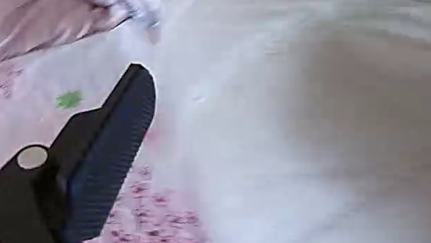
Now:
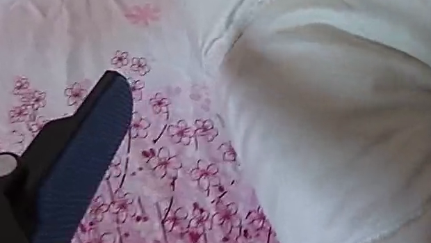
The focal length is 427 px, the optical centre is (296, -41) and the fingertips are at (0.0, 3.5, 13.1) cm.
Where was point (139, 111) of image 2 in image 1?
[145, 204]
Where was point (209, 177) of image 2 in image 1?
out of view
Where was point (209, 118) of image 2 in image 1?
[197, 211]
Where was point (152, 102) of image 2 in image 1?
[155, 198]
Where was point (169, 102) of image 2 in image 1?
[167, 199]
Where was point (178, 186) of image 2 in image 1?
out of view
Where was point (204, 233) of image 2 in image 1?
out of view
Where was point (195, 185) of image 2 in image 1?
out of view
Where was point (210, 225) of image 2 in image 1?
out of view
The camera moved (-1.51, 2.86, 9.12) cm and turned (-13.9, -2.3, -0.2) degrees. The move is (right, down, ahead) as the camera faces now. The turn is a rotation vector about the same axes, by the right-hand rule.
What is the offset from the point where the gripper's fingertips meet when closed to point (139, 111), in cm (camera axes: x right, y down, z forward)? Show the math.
Same point in image 1: (145, 204)
Lens distortion: too large to triangulate
Depth by eye ~ 20.0 cm
Right of the camera ~ -8.1 cm
Down from the camera ~ 7.8 cm
Offset = (right, down, depth) - fingertips = (-8.1, 7.8, 20.0) - (0.0, 3.5, 13.1) = (-8.1, 4.3, 6.9) cm
Between the fingers? no
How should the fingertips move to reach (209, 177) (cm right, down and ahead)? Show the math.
Same point in image 1: out of view, so can't triangulate
Depth by eye ~ 17.8 cm
Right of the camera ~ -4.1 cm
Down from the camera ~ 10.2 cm
Offset = (right, down, depth) - fingertips = (-4.1, 10.2, 17.8) - (0.0, 3.5, 13.1) = (-4.1, 6.7, 4.7) cm
Between the fingers? no
